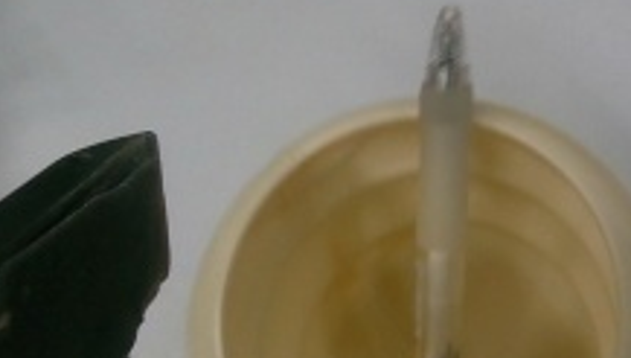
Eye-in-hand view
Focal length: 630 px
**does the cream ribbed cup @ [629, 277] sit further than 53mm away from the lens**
Yes.

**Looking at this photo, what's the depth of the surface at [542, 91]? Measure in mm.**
I'd say 247mm.

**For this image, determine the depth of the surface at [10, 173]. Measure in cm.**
Close to 30.5cm.

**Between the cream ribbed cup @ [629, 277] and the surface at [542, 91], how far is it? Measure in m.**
Estimated: 0.148m.

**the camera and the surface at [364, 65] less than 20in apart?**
Yes.

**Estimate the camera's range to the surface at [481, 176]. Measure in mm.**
The camera is 163mm from the surface at [481, 176].

